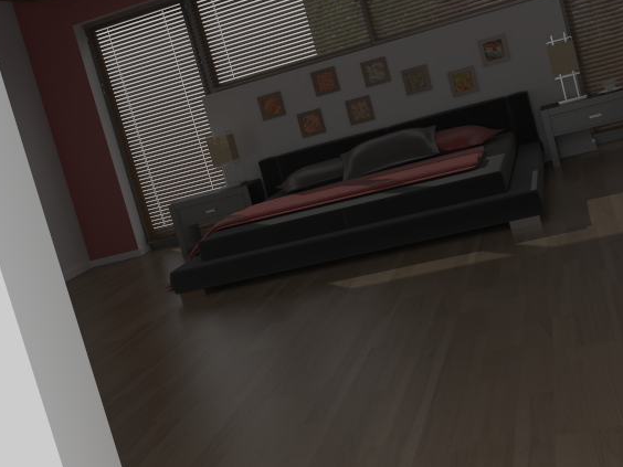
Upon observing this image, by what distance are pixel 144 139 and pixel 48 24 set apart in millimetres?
1300

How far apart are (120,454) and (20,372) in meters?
1.65

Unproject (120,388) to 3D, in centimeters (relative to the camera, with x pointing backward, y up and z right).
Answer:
(-420, -67, -83)

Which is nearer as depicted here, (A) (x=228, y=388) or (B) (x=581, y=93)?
(A) (x=228, y=388)

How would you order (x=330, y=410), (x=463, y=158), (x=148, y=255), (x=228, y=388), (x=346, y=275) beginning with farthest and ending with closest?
(x=148, y=255) > (x=463, y=158) > (x=346, y=275) > (x=228, y=388) > (x=330, y=410)

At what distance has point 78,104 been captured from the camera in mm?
8511

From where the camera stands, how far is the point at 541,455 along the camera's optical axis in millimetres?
2466

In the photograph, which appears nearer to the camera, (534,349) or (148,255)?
(534,349)

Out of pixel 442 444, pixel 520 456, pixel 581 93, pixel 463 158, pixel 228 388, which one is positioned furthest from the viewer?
pixel 581 93

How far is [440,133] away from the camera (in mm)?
7227

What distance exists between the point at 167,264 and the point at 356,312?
11.5 ft

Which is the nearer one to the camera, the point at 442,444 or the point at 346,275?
the point at 442,444

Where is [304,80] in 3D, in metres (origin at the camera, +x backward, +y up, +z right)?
(-7.92, 1.24, -0.06)

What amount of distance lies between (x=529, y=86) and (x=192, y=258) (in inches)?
119

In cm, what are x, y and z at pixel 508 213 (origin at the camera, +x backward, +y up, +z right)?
(-532, 11, 105)

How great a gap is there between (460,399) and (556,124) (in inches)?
178

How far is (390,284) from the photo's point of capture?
4827 mm

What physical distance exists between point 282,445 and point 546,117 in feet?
15.5

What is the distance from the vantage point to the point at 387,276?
502 cm

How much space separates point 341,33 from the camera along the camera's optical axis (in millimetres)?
8112

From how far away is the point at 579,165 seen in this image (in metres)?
7.01

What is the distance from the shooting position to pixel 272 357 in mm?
4051

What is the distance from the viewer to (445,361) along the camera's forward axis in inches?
134
